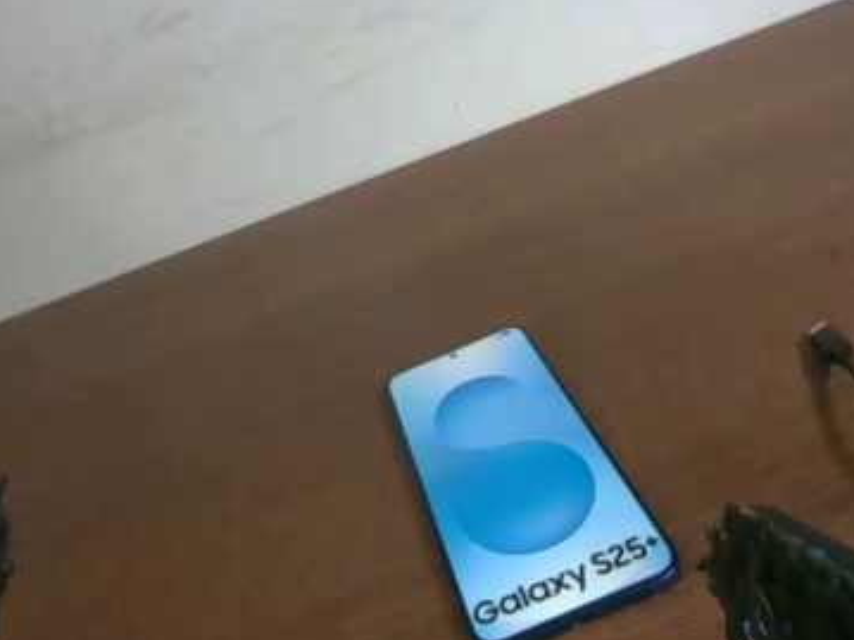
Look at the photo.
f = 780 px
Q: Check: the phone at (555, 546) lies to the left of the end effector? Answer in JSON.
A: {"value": false}
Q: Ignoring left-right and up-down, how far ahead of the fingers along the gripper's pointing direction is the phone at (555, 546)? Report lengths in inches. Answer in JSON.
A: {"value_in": 5.3}
